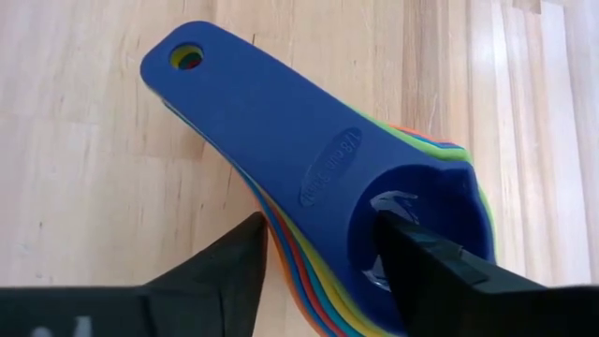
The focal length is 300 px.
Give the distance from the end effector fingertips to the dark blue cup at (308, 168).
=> 3.6 centimetres.
